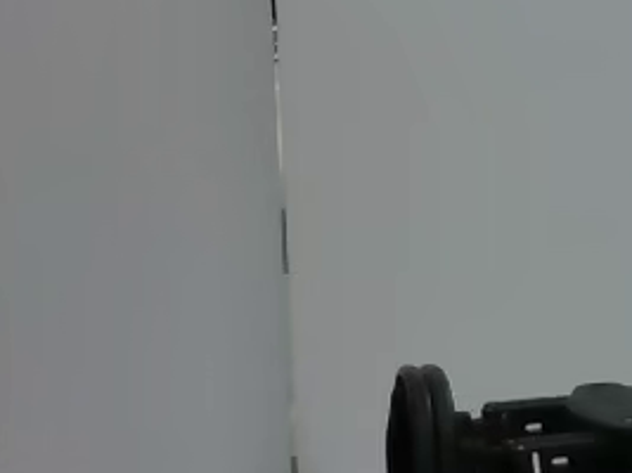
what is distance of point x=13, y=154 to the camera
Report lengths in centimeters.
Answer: approximately 72 centimeters
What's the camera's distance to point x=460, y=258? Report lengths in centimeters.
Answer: approximately 92 centimeters
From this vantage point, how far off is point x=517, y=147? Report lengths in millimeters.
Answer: approximately 905 millimeters
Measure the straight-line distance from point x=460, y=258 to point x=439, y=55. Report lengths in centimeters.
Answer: approximately 13 centimeters
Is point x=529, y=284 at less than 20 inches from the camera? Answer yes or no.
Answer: no
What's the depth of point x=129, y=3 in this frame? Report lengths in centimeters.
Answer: approximately 81 centimeters
